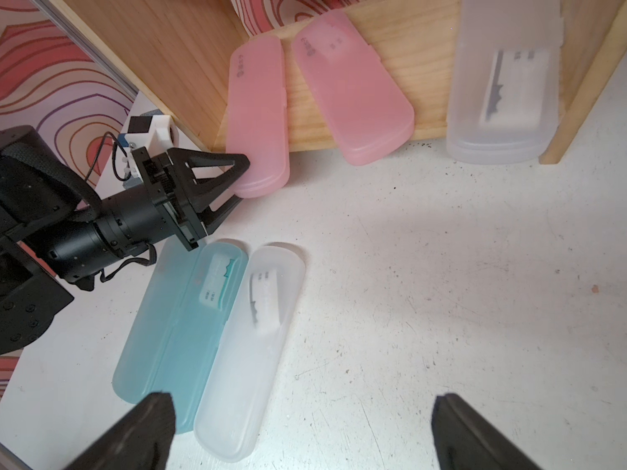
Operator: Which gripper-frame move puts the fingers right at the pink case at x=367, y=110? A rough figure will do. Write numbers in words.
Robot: Six centimetres right; eight centimetres up; twenty-five centimetres forward.
